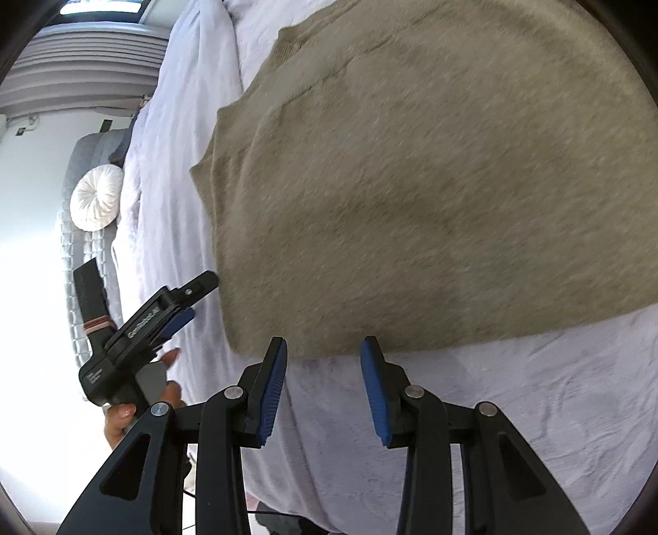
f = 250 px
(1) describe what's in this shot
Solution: A wrist or gripper camera looks over a bed with rumpled pale sheets and a brown knit garment laid on it, with black gripper jaws at the bottom and a hand by another black gripper device at left.
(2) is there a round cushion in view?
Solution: Yes, on the left.
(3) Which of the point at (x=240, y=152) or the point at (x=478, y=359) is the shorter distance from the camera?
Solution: The point at (x=478, y=359).
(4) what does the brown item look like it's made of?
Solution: It looks like a soft knit fabric, maybe wool.
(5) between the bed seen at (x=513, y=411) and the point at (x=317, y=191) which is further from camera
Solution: The point at (x=317, y=191).
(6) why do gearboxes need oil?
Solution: Oil cuts friction and wear between the gear teeth and helps carry heat away.
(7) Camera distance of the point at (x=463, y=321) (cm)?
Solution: About 11.1cm.
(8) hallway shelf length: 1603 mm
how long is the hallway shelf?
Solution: The hallway shelf is 1603 mm long.
